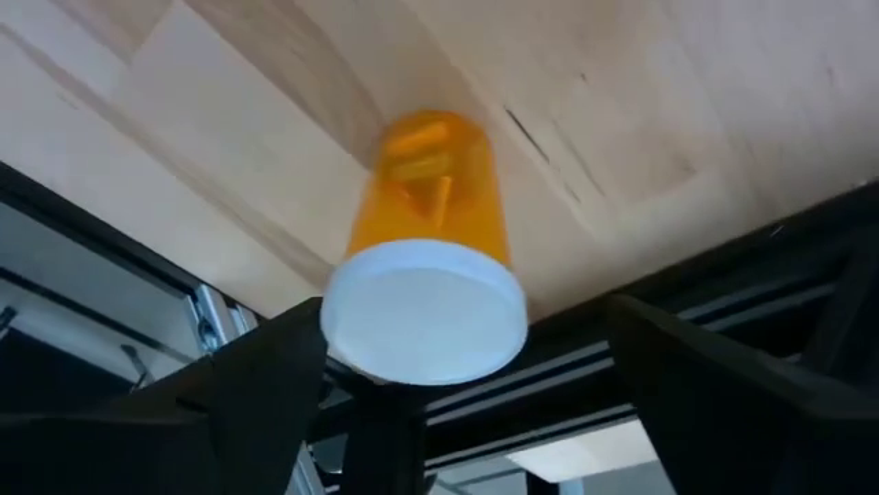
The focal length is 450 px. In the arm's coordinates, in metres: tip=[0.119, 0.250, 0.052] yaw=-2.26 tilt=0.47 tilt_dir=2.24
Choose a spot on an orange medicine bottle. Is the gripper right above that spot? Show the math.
Orange medicine bottle: at (422, 311)
Spot straight below the gripper: (487, 171)
Error right in the picture ≈ -0.014 m
Error up in the picture ≈ 0.009 m (measured in the arm's xy plane; from this camera angle, the point appears below the landing spot)
Picture right, in the arm's axes = (cos(yaw), sin(yaw)) = (cos(-2.26), sin(-2.26)) = (-0.636, -0.772)
Picture up, in the arm's axes = (-sin(yaw), cos(yaw)) = (0.772, -0.636)
Move = error right × picture right + error up × picture up = -0.014 × (-0.636, -0.772) + 0.009 × (0.772, -0.636) = (0.016, 0.005) m
Target = tip + move = (0.119, 0.250) + (0.016, 0.005) = (0.135, 0.255) m
Length of the move = √(0.016² + 0.005²) = 0.017 m
Lined up (within 0.02 m)? 0.017 < 0.02, so yes
